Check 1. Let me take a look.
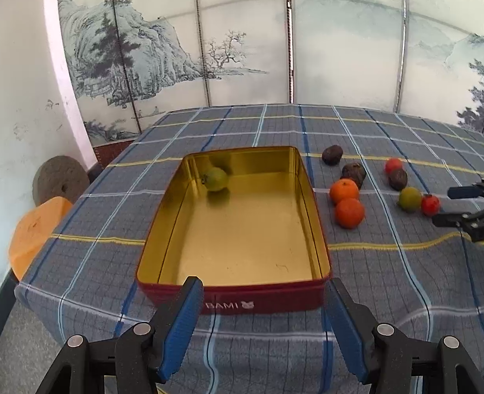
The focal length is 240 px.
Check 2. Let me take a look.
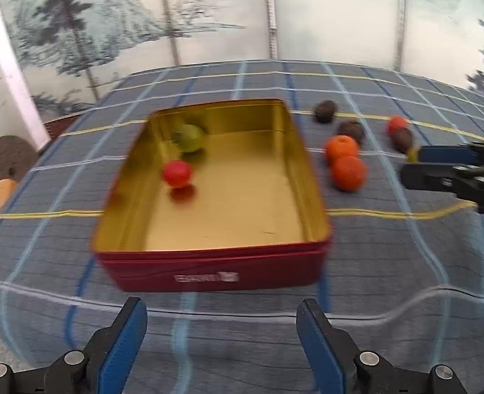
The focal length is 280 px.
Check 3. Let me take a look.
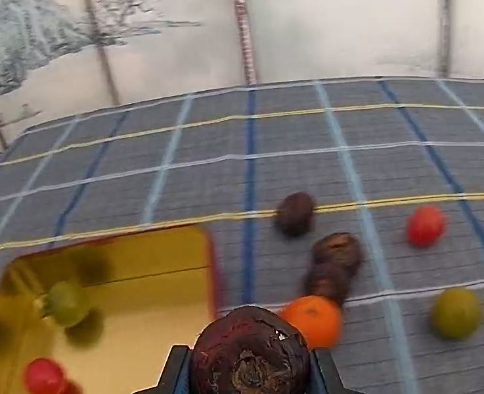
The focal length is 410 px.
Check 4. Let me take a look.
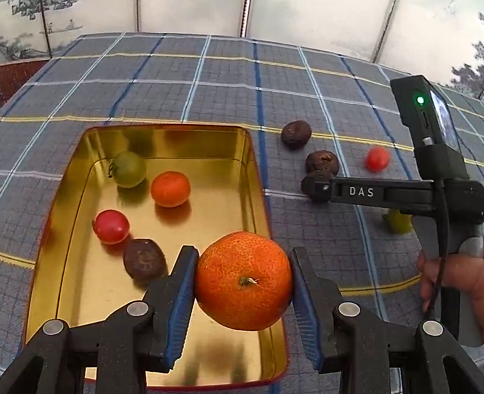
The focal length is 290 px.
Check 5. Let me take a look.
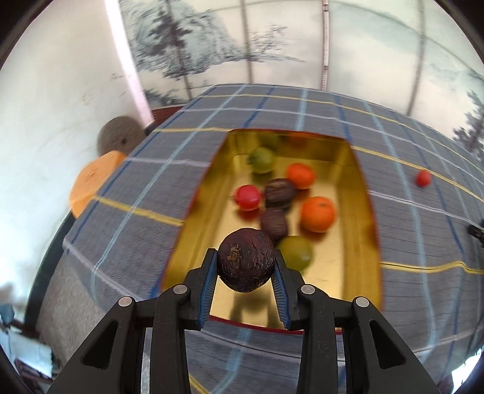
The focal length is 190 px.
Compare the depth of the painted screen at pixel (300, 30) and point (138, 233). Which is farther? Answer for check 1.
painted screen at pixel (300, 30)
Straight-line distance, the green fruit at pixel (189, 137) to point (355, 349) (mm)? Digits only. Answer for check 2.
297
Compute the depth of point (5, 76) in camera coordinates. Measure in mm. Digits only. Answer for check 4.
1109
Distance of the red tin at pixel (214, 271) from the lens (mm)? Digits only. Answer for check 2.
184
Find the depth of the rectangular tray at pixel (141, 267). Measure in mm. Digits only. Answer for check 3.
316
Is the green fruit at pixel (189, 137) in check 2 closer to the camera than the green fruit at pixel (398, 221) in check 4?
no
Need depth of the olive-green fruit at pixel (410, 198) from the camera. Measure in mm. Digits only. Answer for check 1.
272
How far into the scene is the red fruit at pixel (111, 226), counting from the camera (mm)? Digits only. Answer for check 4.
224
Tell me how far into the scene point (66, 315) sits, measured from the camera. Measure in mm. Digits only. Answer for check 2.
188
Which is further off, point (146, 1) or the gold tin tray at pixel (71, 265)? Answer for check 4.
point (146, 1)
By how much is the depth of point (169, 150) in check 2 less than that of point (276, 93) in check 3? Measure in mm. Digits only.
250
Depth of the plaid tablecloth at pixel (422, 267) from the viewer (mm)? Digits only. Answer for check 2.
203
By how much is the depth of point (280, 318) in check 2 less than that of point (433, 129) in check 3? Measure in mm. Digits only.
288
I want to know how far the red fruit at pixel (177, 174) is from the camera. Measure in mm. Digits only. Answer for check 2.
283
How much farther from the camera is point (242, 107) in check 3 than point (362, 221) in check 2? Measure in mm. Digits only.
334
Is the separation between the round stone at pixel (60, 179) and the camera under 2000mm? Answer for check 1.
yes
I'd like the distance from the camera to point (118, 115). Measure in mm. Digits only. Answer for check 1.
1378
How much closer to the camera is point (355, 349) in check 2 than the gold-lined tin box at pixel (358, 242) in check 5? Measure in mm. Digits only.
93
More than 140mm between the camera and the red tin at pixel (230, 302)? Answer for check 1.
yes
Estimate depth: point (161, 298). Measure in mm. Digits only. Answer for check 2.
200
